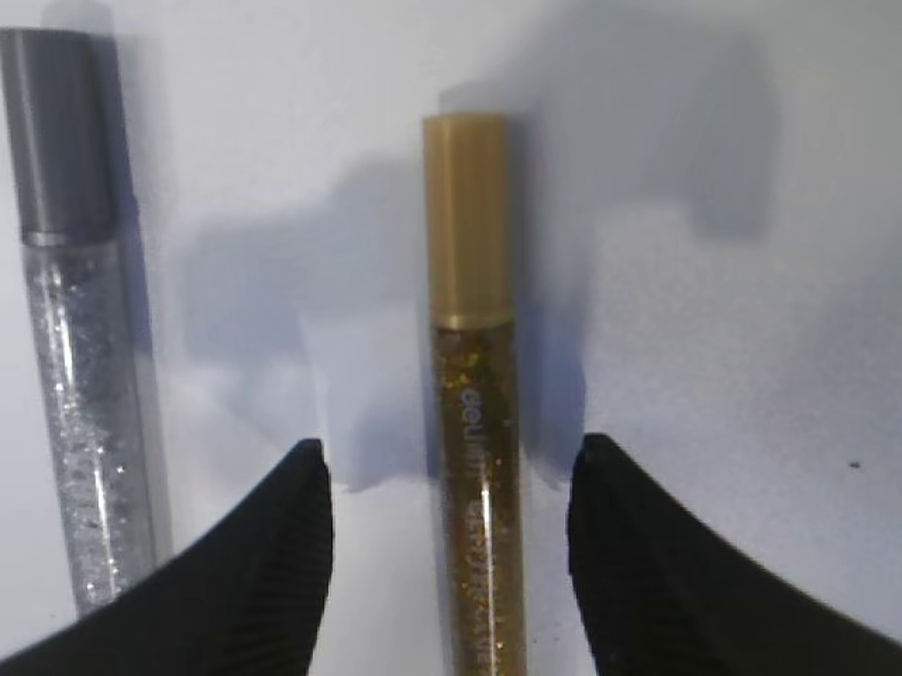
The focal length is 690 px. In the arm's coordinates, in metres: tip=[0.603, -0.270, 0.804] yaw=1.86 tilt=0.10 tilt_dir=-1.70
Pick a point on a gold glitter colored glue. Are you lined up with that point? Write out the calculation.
Gold glitter colored glue: at (471, 295)
Going straight down, the gripper lands at: (447, 456)
Gap right in the picture ≈ 0.003 m
Gap up in the picture ≈ 0.032 m
Picture right, in the arm's axes = (cos(yaw), sin(yaw)) = (cos(1.86), sin(1.86)) = (-0.285, 0.958)
Picture up, in the arm's axes = (-sin(yaw), cos(yaw)) = (-0.958, -0.285)
Move = gap right × picture right + gap up × picture up = 0.003 × (-0.285, 0.958) + 0.032 × (-0.958, -0.285) = (-0.032, -0.006) m
Goal = tip + move = (0.603, -0.270) + (-0.032, -0.006) = (0.571, -0.276) m
Distance to move = √((-0.032)² + (-0.006)²) = 0.033 m
Lined up (within 0.02 m)? 0.033 ≥ 0.02, so no
